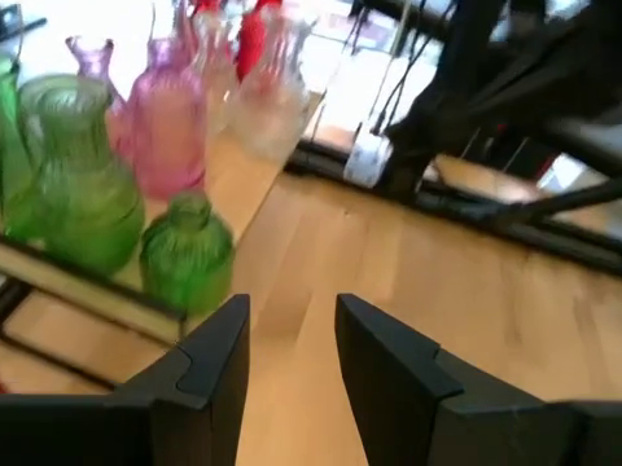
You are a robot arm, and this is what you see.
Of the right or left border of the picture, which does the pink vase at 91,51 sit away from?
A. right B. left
A. right
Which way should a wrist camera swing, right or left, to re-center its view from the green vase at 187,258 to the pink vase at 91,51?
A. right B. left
B. left
